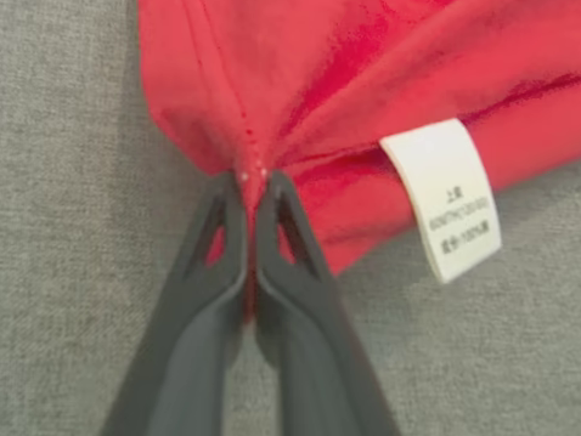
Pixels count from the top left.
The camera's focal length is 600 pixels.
> In this picture, how far from the camera is the label? Give it in cm. Round it.
15
> Estimate the physical length of the label from the picture. Give it in cm. Round it.
4
